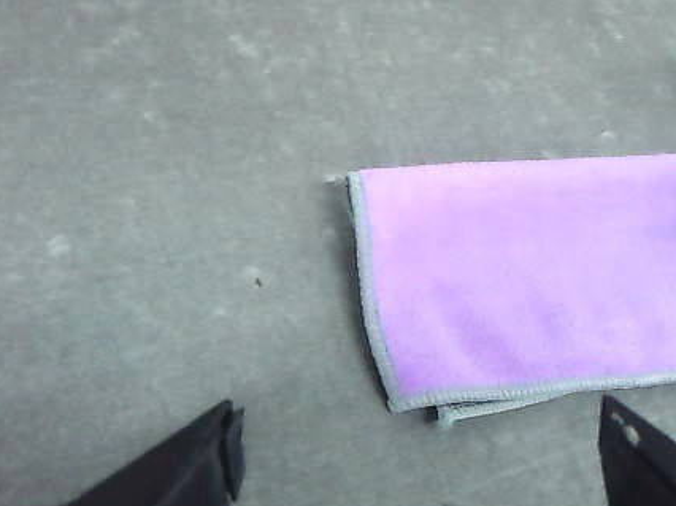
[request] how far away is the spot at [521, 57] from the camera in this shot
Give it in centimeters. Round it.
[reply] 44cm.
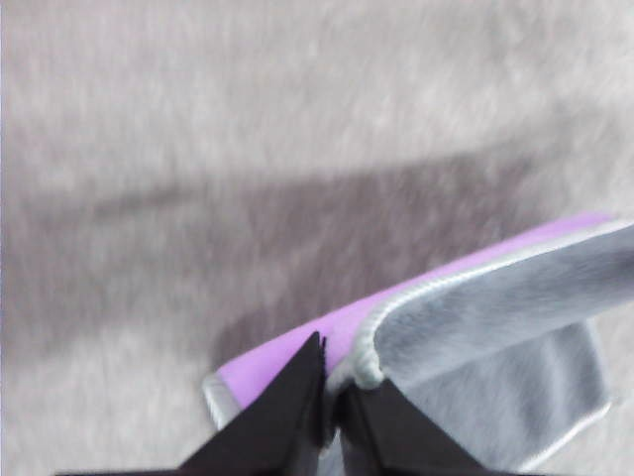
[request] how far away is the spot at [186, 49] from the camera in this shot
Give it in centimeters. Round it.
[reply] 18cm.
